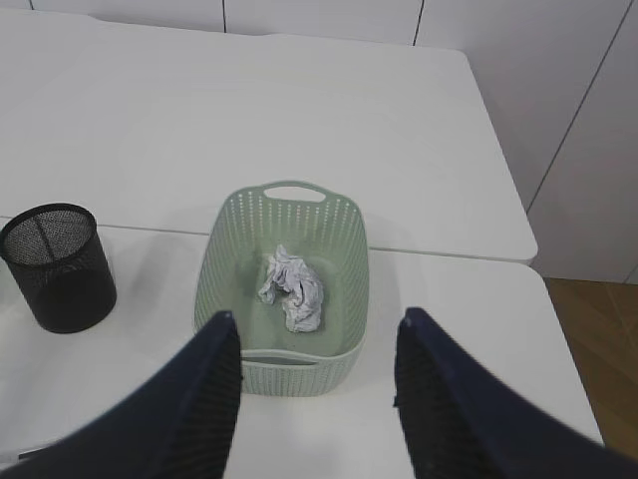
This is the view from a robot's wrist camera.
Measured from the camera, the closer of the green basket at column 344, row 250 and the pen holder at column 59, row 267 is the pen holder.
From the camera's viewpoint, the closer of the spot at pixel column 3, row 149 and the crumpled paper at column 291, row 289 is the crumpled paper at column 291, row 289.
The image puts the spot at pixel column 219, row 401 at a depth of 4 inches.
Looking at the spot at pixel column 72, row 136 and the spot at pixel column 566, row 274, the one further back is the spot at pixel column 566, row 274.
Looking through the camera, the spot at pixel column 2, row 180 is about 26 inches away.
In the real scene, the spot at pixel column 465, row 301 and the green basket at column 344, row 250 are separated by 6 inches, point to point.
